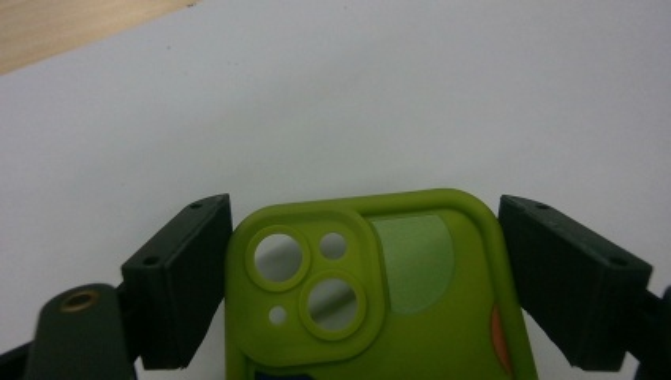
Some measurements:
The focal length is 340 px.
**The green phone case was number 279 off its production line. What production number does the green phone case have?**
The green phone case is number 279 off its production line.

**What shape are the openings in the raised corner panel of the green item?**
Round

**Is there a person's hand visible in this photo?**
No, none visible

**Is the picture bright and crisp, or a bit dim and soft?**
A bit dim and soft

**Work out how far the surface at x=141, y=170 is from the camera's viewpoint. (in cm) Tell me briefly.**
Depth: 13.6 cm.

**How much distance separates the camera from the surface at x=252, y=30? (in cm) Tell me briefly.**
Somewhere near 17.0 cm.

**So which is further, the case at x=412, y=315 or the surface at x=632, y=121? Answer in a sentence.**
The surface at x=632, y=121 is farther.

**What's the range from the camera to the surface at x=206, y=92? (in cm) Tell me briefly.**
Maybe 15.3 cm.

